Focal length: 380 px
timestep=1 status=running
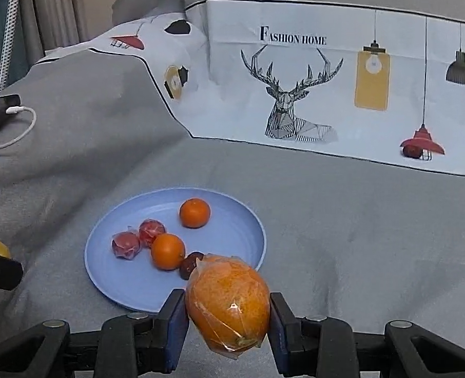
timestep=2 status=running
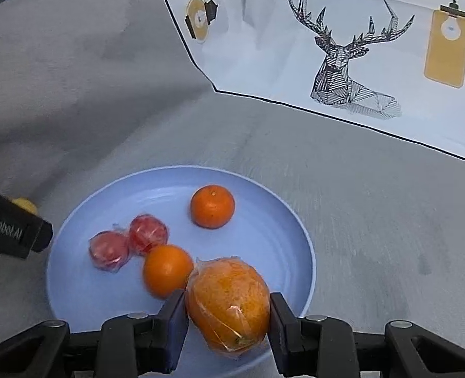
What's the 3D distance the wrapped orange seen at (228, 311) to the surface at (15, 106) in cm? I'd say 23.9 cm.
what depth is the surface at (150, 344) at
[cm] Its depth is about 9.4 cm.
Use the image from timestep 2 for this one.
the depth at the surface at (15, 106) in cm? I'd estimate 25.7 cm.
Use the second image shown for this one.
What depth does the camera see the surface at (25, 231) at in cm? Its depth is about 13.4 cm.
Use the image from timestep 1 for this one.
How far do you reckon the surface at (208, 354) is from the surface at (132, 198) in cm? About 26.1 cm.
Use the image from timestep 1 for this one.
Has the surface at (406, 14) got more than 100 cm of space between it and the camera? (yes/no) no
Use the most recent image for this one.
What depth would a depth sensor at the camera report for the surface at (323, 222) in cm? The depth is 33.9 cm.
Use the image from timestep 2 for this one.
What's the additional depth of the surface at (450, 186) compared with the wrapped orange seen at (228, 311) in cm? Close to 25.9 cm.
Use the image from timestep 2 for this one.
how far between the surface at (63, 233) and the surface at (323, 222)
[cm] Estimated: 22.4 cm.
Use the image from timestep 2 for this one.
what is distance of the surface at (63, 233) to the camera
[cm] Somewhere near 28.5 cm.
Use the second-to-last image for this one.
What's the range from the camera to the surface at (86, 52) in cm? Approximately 57.5 cm.
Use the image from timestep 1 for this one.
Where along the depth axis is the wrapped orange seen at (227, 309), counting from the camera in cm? The camera is 12.1 cm from the wrapped orange seen at (227, 309).
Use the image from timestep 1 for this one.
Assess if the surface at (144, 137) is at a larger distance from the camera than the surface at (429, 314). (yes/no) yes
